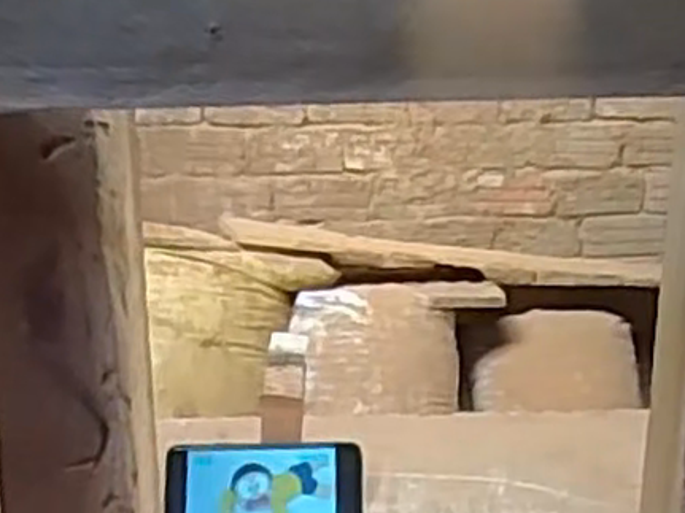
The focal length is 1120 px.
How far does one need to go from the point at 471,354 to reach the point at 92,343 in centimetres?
168.7

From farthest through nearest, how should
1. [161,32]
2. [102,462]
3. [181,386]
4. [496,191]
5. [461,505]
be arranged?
[496,191] > [181,386] > [461,505] > [102,462] > [161,32]

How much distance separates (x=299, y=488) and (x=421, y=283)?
1.018 metres

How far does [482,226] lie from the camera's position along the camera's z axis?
2.127 m

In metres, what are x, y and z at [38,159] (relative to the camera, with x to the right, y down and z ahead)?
(-0.089, -0.028, 0.330)

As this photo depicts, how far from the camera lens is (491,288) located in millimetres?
1958

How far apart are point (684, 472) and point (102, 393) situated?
17.6cm

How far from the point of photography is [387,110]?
2.037 m

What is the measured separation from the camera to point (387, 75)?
0.314 meters

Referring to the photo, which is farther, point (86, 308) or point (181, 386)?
point (181, 386)

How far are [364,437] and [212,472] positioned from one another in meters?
0.281

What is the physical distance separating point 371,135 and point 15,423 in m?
1.764

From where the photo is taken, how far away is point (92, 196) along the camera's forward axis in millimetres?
331

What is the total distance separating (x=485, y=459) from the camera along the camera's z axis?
3.675 feet

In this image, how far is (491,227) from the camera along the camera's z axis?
2124 millimetres

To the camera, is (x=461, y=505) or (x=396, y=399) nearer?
(x=461, y=505)

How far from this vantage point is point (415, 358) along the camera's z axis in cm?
182.5

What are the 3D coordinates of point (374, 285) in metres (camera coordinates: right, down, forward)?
(0.053, 0.047, 1.847)

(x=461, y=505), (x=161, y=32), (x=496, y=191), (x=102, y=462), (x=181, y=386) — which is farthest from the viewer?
(x=496, y=191)

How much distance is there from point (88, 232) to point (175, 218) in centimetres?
165.6

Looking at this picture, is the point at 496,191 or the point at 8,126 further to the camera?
the point at 496,191

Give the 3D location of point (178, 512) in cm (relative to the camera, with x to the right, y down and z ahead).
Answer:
(-13.3, 20.8, 92.0)

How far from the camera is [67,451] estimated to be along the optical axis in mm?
338
